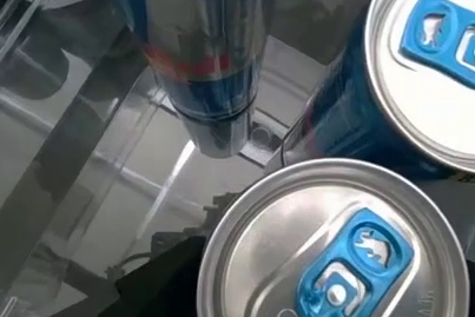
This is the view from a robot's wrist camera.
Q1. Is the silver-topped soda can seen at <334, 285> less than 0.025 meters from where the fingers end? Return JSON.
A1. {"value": false}

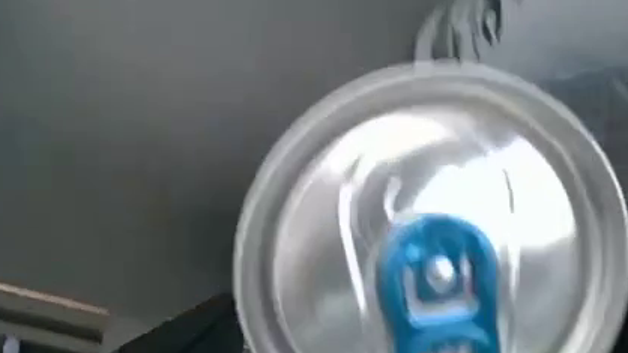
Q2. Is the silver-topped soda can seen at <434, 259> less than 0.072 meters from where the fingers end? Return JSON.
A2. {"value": true}

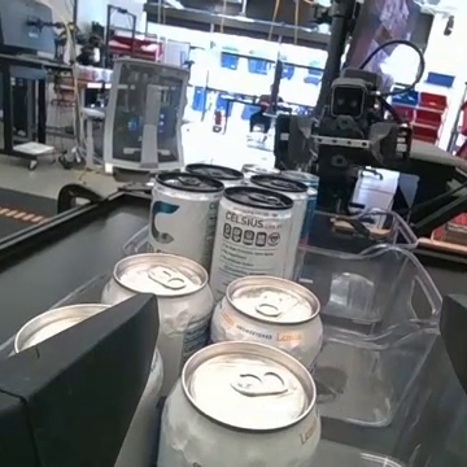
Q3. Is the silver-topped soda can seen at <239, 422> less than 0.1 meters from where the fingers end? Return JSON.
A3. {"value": true}

